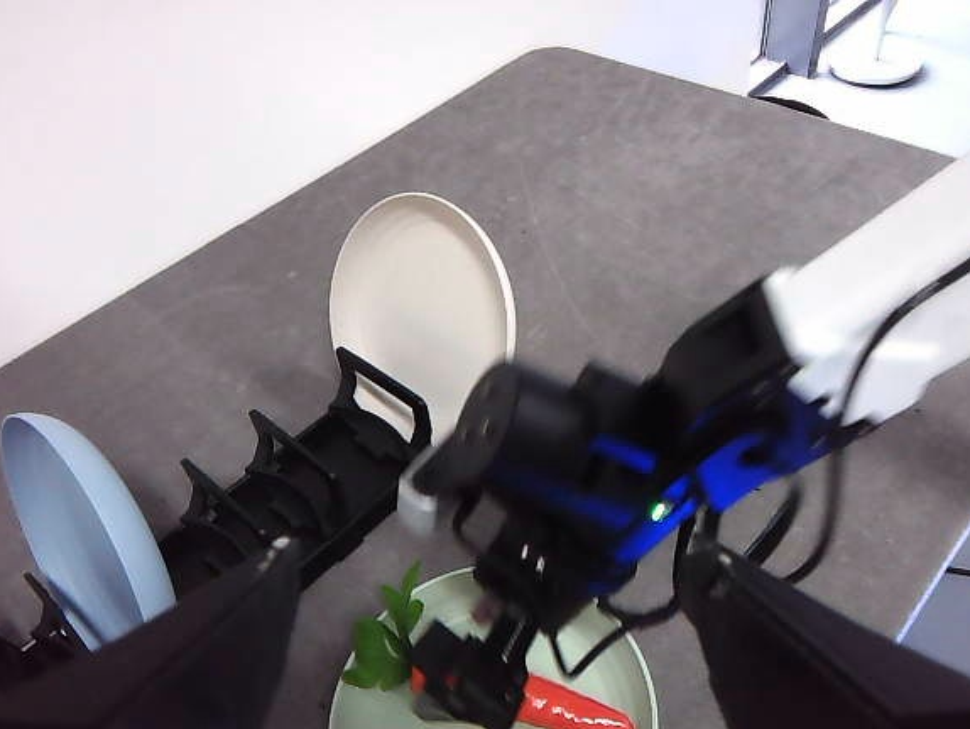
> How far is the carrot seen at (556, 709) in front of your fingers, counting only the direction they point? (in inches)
10.2 in.
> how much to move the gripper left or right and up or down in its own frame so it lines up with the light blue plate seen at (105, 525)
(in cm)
20.1 cm left, 12.6 cm down.
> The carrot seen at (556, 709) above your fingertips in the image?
No.
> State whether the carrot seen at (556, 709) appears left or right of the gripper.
Right.
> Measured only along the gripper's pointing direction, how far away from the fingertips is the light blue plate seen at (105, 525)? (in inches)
9.4 in.
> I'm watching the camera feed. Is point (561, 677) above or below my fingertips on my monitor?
Below.
